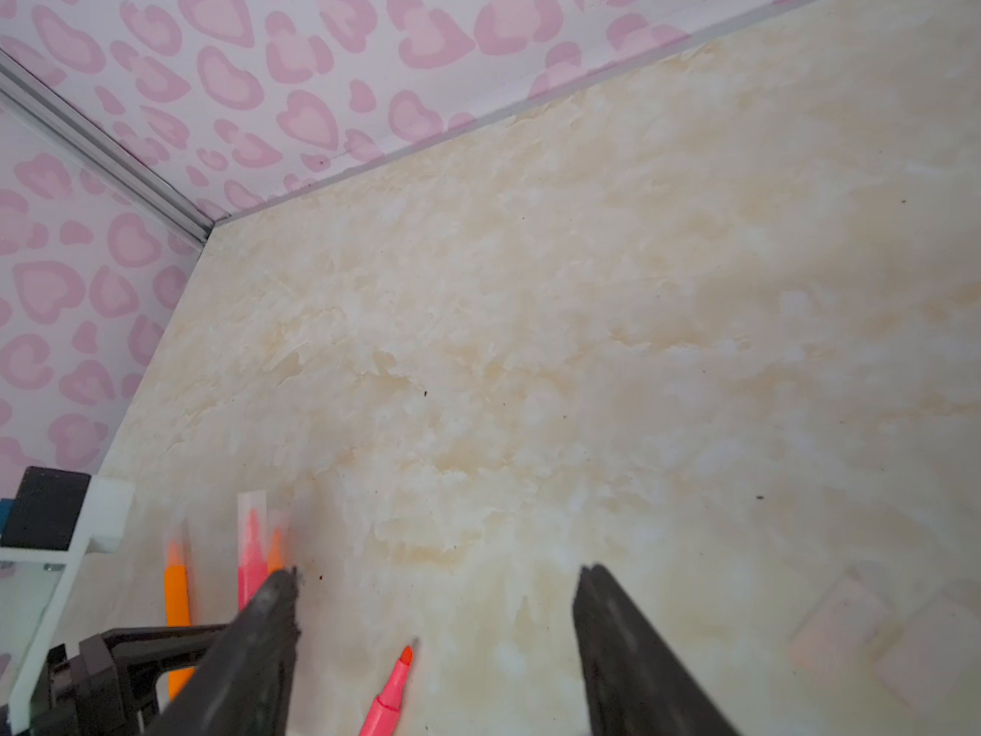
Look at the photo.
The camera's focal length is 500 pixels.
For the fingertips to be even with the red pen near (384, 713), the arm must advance 79 mm.
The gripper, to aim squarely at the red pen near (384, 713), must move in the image down.
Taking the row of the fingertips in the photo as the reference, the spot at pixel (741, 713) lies below it.
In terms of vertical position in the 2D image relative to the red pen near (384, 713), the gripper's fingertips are further up.
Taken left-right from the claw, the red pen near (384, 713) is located 22 mm to the left.
